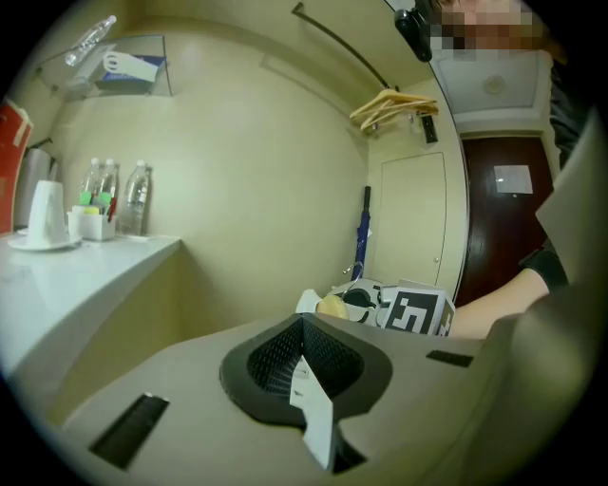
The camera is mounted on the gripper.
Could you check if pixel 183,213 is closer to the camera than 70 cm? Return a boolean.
true
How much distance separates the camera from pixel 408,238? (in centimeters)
65.9 cm
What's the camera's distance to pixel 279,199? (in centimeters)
54.5 cm
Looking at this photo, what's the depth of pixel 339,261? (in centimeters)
77.3 cm
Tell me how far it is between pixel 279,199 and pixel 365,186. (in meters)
0.606 m
